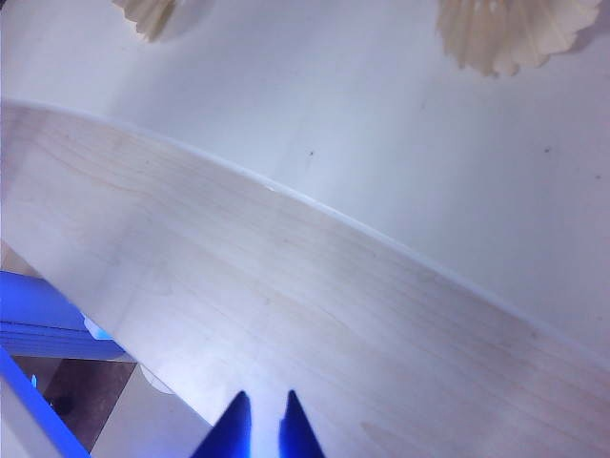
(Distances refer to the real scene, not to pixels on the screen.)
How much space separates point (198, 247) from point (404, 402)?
0.598 feet

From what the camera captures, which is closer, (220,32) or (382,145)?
(382,145)

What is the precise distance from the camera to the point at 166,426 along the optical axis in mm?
1000

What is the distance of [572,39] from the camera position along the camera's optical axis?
0.183 metres

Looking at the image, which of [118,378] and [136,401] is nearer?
[136,401]

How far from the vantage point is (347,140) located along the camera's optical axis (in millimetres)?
223

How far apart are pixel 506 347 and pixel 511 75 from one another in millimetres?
129

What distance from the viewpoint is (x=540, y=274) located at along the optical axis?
6.52 inches

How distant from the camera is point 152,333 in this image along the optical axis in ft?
1.067

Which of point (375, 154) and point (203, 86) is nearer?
point (375, 154)

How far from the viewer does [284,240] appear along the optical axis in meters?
0.293

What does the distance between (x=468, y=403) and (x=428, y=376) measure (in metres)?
0.022

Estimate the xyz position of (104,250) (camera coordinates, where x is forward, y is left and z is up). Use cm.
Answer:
(37.6, 17.8, -2.0)

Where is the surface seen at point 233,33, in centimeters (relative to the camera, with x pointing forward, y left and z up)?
(28.7, 5.0, 12.7)

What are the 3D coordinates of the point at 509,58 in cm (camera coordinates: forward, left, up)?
(19.4, -8.9, 7.5)

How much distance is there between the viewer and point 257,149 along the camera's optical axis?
0.817 feet

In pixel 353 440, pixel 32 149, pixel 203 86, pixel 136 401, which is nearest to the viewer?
pixel 353 440

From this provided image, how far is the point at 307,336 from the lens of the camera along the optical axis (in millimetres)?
267

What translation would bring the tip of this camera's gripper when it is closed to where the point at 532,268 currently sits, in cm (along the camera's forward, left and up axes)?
(7.2, -9.4, 2.1)

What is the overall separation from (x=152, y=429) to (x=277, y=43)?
3.327ft

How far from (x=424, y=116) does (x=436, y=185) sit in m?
0.036

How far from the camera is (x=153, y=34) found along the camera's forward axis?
1.082 ft

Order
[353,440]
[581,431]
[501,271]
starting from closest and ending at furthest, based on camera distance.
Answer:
[501,271], [581,431], [353,440]

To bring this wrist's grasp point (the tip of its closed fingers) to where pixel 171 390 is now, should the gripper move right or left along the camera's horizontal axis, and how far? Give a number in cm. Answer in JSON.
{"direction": "left", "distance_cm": 8.9}

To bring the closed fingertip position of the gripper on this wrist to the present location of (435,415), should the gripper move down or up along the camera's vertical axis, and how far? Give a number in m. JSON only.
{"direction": "down", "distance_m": 0.059}

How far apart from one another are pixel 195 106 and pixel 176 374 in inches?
7.25

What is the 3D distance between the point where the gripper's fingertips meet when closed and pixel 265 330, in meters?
0.189
